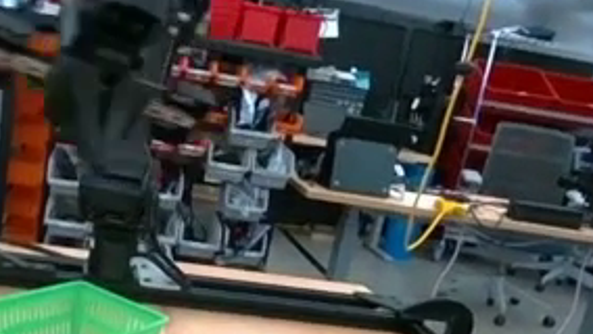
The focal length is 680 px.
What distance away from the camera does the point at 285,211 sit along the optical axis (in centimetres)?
274.7

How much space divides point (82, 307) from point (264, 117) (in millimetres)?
1686

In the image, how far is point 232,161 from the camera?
226.3 centimetres

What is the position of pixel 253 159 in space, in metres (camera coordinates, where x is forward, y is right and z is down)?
(2.256, -0.146, -0.022)

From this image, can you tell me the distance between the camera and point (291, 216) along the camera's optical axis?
2.78 m

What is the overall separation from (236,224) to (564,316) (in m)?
2.31

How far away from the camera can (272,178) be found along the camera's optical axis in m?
2.25

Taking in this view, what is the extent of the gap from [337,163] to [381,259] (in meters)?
1.58

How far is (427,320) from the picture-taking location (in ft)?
2.75

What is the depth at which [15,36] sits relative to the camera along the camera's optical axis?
1.552 feet

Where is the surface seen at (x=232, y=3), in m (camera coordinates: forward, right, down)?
(2.201, -0.208, -0.509)

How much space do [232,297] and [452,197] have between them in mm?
1957

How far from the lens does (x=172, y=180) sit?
2291 millimetres

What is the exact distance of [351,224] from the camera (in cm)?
265.0

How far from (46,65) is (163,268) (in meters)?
0.35

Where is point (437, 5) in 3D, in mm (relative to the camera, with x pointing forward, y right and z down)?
(4934, 899, -1056)

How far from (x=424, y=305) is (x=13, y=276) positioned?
1.592 ft

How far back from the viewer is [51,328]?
1.895 ft
